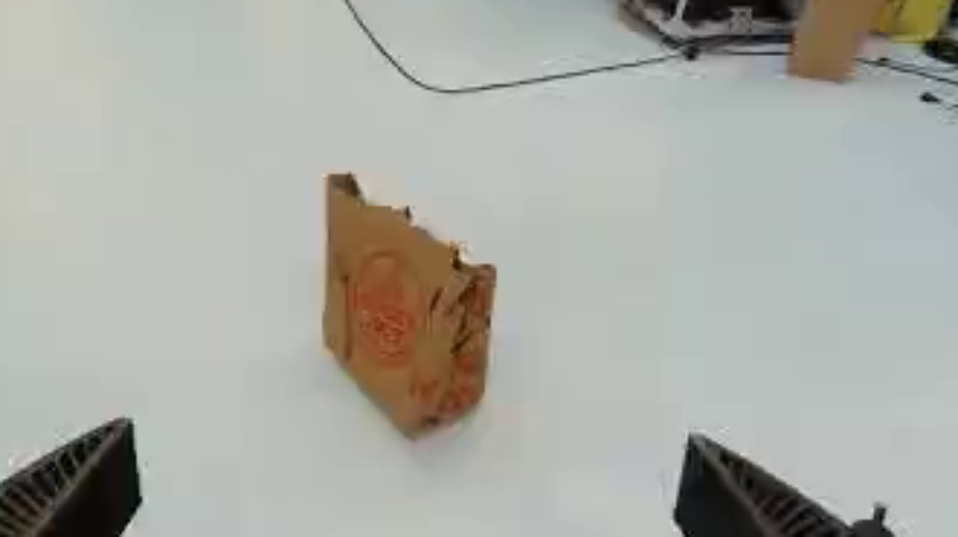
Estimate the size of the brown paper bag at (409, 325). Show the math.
True size ≈ 39.3 cm
Endpoints: (409, 210), (409, 433)
Apparent size = 433 - 210 = 223 px
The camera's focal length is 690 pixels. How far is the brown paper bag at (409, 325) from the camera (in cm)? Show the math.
Depth = focal length * true size / apparent size = 690 * 39.3 / 223 = 121.6 cm
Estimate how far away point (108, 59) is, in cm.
248.5
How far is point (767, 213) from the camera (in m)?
1.82
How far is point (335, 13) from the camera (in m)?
2.86
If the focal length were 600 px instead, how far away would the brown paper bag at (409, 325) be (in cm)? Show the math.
Depth = focal length * true size / apparent size = 600 * 39.3 / 223 = 105.7 cm
